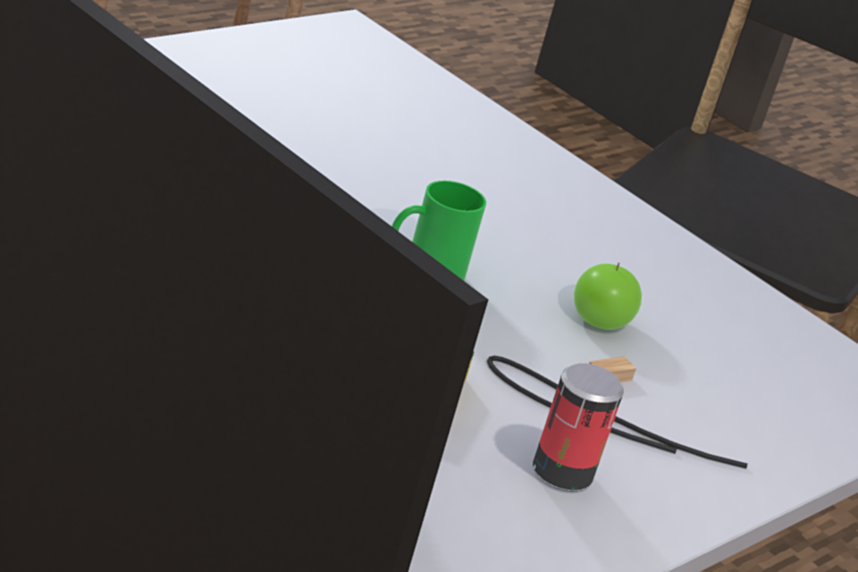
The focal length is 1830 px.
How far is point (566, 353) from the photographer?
2.13 m

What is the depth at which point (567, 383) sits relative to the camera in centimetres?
185.0

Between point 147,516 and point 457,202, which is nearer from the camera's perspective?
point 147,516

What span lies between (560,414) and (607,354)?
0.31 metres

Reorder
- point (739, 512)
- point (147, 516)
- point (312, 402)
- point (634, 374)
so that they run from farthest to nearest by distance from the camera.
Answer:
1. point (634, 374)
2. point (739, 512)
3. point (147, 516)
4. point (312, 402)

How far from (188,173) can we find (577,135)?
9.290ft

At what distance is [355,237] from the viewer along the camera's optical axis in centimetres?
138.1

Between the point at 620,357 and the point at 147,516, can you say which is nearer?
the point at 147,516

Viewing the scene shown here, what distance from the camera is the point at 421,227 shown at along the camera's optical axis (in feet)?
7.10

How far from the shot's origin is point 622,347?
2176mm

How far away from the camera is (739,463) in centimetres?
201.1

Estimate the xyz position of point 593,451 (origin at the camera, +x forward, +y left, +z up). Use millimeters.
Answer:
(1875, -168, -170)

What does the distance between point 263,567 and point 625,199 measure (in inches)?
43.46

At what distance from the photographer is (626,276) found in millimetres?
2172

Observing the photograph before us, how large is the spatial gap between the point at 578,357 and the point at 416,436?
77.9cm

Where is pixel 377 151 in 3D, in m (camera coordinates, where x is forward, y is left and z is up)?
(2.465, 0.069, 0.181)

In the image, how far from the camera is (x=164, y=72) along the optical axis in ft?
4.96
